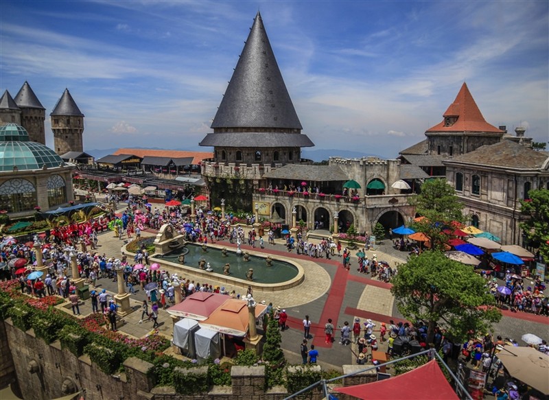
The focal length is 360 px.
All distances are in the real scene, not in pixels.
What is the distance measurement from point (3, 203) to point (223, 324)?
3766 centimetres

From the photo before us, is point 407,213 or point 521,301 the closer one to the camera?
point 521,301

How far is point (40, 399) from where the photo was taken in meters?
19.2

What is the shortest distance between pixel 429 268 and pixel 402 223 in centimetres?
2465

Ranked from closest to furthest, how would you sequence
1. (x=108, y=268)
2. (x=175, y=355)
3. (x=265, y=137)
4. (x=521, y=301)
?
(x=175, y=355), (x=521, y=301), (x=108, y=268), (x=265, y=137)

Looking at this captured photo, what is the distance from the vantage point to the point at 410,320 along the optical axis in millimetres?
14898

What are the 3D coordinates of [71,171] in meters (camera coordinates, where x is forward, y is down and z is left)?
(46.78, -3.72, 26.25)

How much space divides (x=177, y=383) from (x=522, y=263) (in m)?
23.0

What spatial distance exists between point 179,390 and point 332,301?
11559mm

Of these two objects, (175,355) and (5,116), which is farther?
(5,116)

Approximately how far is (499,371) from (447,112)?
4281 centimetres

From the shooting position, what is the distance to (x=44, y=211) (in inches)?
1655

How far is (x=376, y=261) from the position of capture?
93.5 ft

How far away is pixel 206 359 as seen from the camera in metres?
15.2

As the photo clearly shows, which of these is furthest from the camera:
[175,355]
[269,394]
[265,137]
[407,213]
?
[265,137]

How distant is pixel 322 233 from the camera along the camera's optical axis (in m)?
36.8

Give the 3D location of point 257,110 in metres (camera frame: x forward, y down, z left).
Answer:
(44.75, -11.09, 2.07)

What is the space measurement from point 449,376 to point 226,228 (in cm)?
2680

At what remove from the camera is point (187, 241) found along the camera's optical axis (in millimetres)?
33219

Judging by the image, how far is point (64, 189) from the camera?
46.4 metres

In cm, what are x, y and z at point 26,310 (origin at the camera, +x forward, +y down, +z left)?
(1839, 560, 1258)

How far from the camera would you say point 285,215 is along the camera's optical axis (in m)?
40.8

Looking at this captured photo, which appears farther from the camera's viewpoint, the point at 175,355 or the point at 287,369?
the point at 175,355
